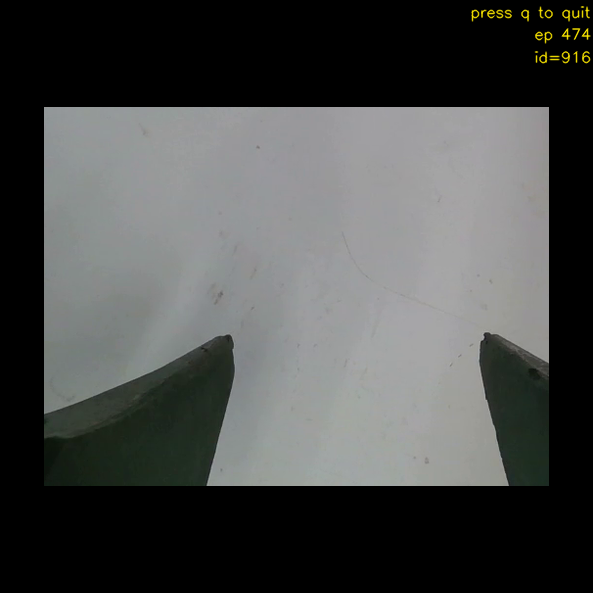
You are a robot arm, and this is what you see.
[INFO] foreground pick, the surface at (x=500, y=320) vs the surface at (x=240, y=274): The surface at (x=240, y=274)
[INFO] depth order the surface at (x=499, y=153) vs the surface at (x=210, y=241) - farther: The surface at (x=499, y=153)
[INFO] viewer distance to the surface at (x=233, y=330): 267 millimetres
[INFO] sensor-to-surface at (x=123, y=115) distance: 306 millimetres
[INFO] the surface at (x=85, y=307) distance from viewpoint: 251 millimetres
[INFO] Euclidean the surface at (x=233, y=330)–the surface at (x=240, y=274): 38 millimetres
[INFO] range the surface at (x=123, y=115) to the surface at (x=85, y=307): 141 millimetres
